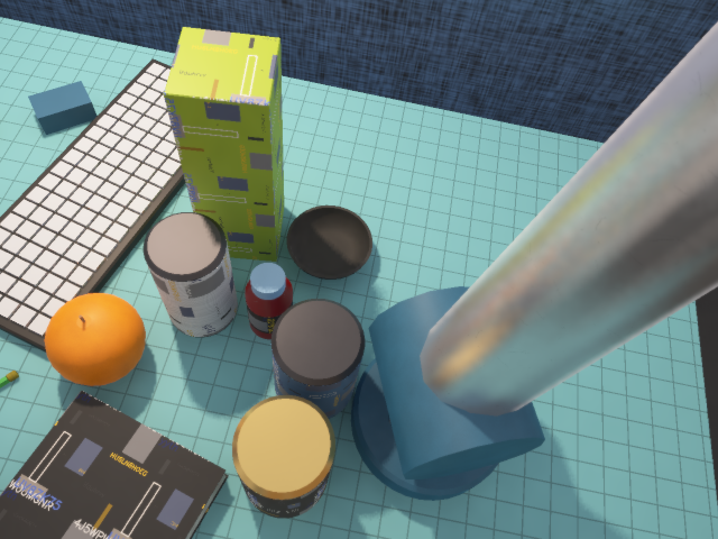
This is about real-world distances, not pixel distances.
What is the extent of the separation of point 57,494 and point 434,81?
0.73 m

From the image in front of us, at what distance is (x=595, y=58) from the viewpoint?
2.723 ft

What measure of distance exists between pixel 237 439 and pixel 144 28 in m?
0.74

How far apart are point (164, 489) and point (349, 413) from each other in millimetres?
169

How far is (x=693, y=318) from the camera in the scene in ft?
2.11

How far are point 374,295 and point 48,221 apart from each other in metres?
0.34

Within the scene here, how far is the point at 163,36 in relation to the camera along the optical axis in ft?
3.08

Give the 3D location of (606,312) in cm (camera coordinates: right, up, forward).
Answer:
(11.7, -2.1, 28.4)

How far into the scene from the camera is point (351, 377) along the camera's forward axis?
1.572 feet

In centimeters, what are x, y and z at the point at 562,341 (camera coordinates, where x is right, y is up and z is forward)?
(10.6, -3.8, 31.3)

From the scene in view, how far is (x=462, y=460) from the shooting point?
0.43m

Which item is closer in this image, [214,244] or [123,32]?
[214,244]

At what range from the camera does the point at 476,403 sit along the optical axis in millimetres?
393

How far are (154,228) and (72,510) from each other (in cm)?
23.0

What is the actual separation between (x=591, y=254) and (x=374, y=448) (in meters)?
0.30

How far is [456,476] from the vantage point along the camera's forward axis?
0.50 m

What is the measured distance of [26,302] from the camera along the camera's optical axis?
562 mm

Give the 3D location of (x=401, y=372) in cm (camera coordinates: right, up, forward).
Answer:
(3.1, -7.5, 43.9)

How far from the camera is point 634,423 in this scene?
22.75 inches
